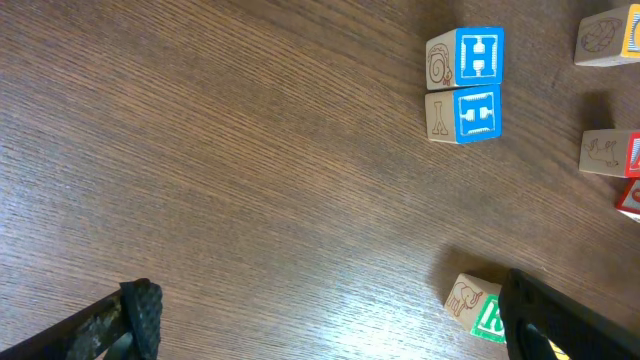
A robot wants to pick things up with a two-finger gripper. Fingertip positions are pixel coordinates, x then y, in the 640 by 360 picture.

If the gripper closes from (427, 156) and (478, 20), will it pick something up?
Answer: Yes

